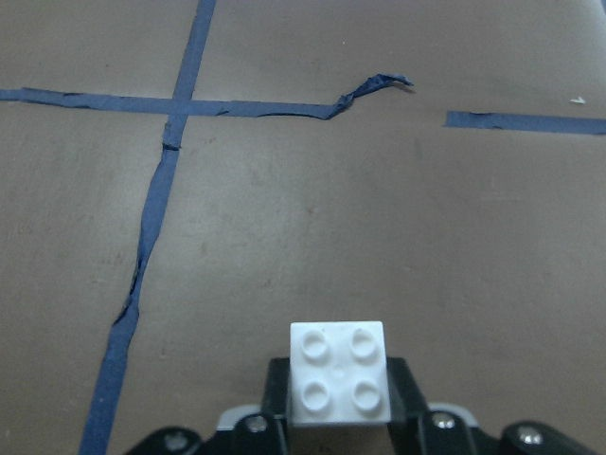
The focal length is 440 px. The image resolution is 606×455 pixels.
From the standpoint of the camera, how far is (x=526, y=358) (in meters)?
0.17

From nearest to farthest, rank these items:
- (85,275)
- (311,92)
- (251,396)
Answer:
(251,396) < (85,275) < (311,92)

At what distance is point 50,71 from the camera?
0.24 meters

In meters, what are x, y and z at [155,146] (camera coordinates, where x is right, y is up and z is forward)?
(-0.076, 0.039, 0.217)

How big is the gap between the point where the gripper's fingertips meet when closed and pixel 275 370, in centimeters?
2.9

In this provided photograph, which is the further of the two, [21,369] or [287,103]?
[287,103]

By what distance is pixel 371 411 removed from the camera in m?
0.14

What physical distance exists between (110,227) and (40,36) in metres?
0.14

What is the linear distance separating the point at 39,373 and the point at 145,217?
74 mm

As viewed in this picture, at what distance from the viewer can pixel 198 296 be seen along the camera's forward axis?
182 mm

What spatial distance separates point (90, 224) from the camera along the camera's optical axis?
0.20 metres

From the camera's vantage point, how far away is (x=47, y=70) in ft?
0.79

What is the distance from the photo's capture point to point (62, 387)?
0.545ft

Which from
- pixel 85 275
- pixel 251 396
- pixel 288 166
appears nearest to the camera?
pixel 251 396

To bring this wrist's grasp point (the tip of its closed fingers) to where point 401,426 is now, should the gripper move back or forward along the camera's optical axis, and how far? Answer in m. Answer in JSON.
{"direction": "back", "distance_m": 0.045}

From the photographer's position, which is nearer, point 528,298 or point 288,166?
point 528,298

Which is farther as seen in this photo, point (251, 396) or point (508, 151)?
point (508, 151)

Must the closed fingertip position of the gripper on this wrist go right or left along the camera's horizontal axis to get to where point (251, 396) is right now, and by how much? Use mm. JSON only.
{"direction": "left", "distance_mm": 32}

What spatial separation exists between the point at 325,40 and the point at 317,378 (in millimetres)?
188

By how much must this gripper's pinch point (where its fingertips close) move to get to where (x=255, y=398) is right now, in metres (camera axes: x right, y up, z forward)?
(-0.031, -0.005, 0.004)

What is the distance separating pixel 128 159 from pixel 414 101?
0.15m

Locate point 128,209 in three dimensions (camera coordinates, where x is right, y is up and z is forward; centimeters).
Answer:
(-8.3, 0.7, 20.1)

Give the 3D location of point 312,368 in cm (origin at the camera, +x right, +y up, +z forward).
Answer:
(0.1, -4.7, 14.4)

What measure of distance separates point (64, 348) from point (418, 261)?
5.82 inches

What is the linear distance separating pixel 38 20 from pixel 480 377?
30.5 cm

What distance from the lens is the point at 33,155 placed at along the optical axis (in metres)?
0.21

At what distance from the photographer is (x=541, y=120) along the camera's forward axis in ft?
0.72
